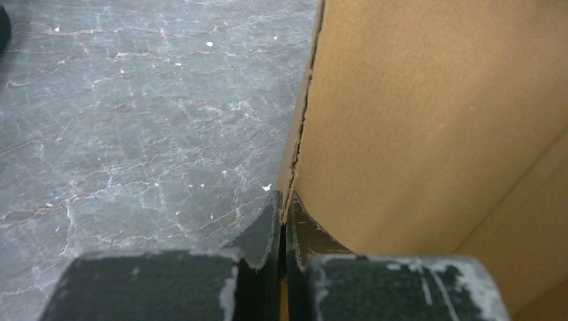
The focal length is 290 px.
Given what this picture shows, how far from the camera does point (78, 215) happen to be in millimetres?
233

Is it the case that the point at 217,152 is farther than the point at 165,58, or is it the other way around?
the point at 165,58

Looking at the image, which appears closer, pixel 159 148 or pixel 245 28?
pixel 159 148

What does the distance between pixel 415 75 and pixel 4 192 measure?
0.31m

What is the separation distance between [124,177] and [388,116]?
8.96 inches

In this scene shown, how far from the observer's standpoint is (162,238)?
0.25m

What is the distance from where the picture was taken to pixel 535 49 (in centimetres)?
19.0

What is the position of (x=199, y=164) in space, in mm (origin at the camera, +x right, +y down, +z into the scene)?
(-88, 3, 288)

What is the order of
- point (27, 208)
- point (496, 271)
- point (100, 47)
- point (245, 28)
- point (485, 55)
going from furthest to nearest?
point (245, 28) → point (100, 47) → point (496, 271) → point (27, 208) → point (485, 55)

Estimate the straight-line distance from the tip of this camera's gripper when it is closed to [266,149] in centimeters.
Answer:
17.8

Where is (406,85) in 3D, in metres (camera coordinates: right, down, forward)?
(0.075, -0.048, 0.184)

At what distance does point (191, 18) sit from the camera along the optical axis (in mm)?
376

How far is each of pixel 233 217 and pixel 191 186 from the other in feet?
0.16

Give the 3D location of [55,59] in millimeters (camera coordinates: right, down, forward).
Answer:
(-233, -102, 286)

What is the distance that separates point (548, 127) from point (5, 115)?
17.22 inches

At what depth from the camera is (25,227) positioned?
21.7 centimetres

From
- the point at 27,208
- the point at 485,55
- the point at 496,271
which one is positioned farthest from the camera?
the point at 496,271

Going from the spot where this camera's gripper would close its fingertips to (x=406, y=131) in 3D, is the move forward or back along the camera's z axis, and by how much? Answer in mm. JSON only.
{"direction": "forward", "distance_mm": 58}

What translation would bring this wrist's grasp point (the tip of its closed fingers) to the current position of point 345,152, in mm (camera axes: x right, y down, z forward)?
(41, -25, 48)

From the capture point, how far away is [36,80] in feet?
0.89

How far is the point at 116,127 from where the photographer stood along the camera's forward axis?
0.905 ft

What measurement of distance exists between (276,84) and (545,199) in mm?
291

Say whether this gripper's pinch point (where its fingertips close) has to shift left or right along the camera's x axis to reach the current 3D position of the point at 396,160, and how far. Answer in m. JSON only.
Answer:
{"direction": "right", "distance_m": 0.084}

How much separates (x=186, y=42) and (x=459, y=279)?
388 millimetres

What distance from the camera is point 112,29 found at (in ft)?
1.07

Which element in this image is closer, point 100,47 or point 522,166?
point 522,166

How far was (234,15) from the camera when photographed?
40.7 centimetres
